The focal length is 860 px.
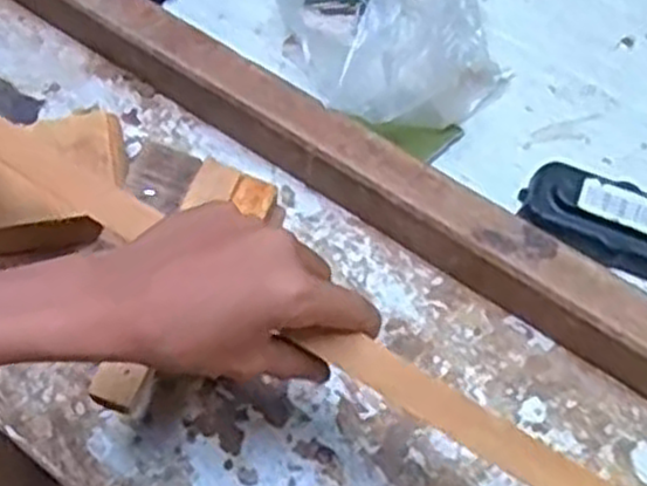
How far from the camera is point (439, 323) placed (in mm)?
534

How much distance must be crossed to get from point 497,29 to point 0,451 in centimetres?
92.1

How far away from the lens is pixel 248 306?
0.355 m

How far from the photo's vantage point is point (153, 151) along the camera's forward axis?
50.1cm

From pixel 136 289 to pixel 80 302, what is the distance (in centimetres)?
2.3

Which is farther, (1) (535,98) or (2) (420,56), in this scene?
(1) (535,98)

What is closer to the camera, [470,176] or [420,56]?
[420,56]

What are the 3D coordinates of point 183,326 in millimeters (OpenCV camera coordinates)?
(-57, 34, 351)

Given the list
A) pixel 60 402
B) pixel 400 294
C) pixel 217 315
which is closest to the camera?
pixel 217 315

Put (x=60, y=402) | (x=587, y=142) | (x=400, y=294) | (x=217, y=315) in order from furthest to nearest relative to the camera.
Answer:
(x=587, y=142), (x=400, y=294), (x=60, y=402), (x=217, y=315)

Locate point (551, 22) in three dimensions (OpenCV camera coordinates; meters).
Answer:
(0.164, -0.160, 0.645)

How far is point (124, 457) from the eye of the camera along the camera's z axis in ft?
1.583

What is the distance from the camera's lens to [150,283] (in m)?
0.348

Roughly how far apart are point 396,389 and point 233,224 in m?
0.106

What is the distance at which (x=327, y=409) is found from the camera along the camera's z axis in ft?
1.656

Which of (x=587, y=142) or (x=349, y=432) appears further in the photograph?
(x=587, y=142)

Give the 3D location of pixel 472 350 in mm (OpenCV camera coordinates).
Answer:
(85, 62, 529)

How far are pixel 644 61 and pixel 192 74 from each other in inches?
12.68

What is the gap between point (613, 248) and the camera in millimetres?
550

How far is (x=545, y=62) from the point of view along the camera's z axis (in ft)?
2.056

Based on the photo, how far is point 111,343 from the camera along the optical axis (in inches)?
13.54

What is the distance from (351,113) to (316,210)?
6.7cm

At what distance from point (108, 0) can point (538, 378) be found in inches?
14.05
